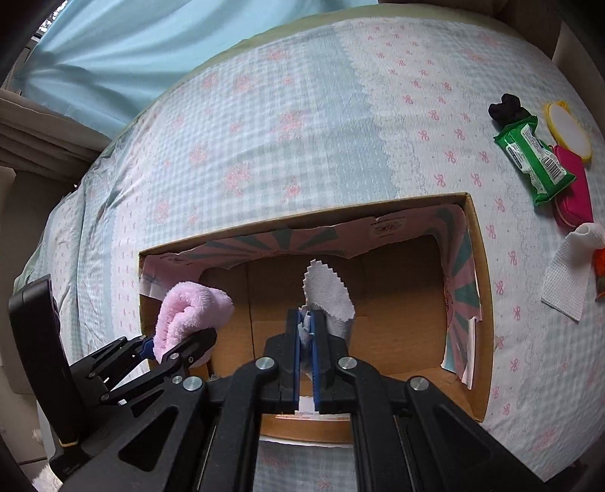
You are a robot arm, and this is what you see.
> How far into the scene is point (394, 370), counting from the camera? Tell me briefly.
The estimated depth of point (394, 370) from the camera is 8.1 inches.
> By what amount is point (176, 214) deeper than point (224, 257)? Tell me briefly.
Relative to point (224, 257), point (176, 214) is further back by 4.0 inches.
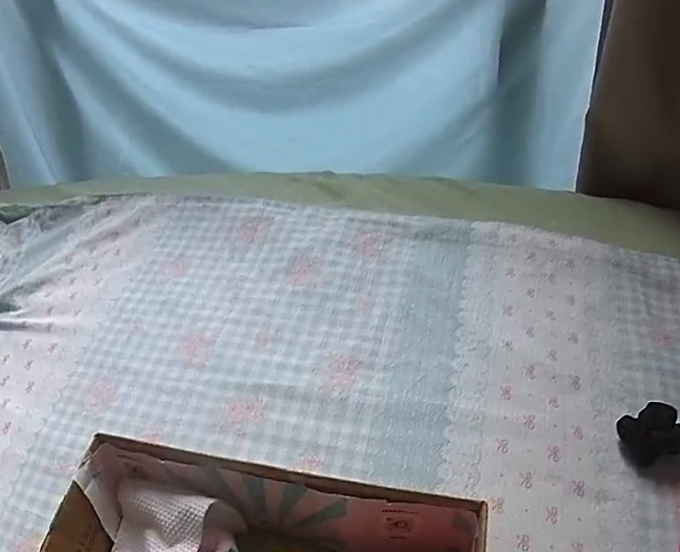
> How far into the scene is point (570, 270), counting from the camera? Tell me briefly.
The estimated depth of point (570, 270) from the camera is 27.0 inches.
> By what amount is point (531, 68) deeper than point (462, 408)? Tell me briefly.
Relative to point (462, 408), point (531, 68) is further back by 15.5 inches.
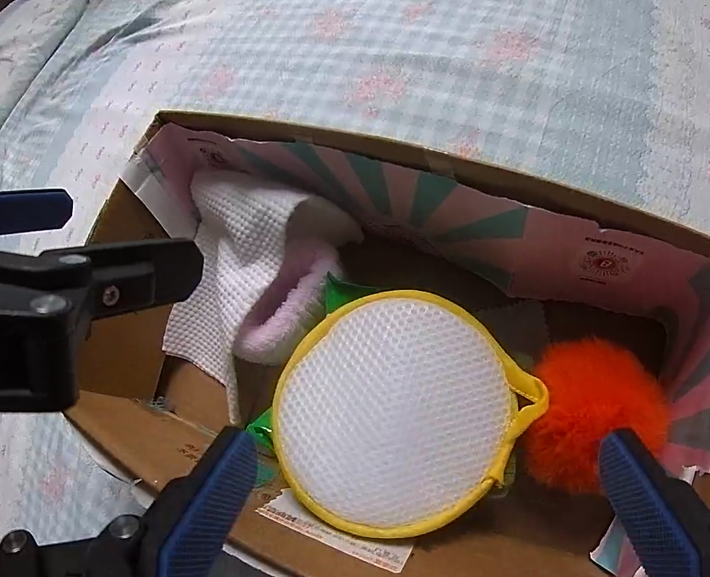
> How far into the scene is point (230, 567), counting from the camera? Tell me briefly.
The estimated depth of point (230, 567) from the camera is 9.4 inches.
> By what amount is point (110, 35) deeper than point (469, 42)? Tell me briefly.
Relative to point (469, 42), point (110, 35) is further back by 9.1 inches.
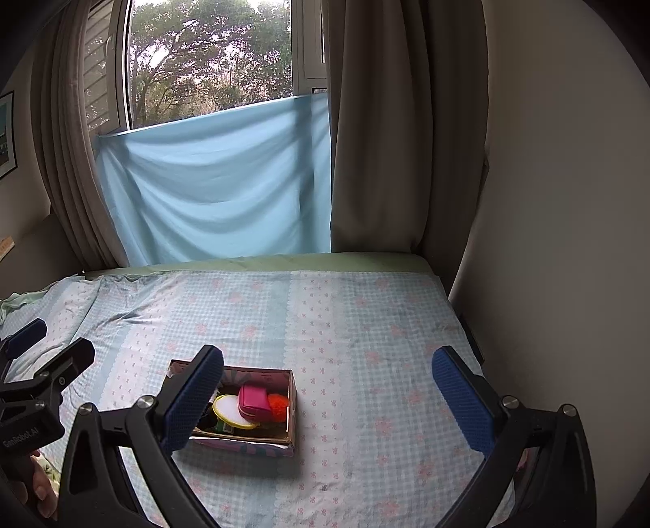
> How far into the scene is point (510, 375), counting from the camera? Tell me briefly.
The estimated depth of point (510, 375) from the camera is 23.5 inches.
> By what amount is point (336, 233) deeper than point (479, 314)? Tell me briefly.
Relative to point (479, 314), point (336, 233) is further back by 7.4 inches.
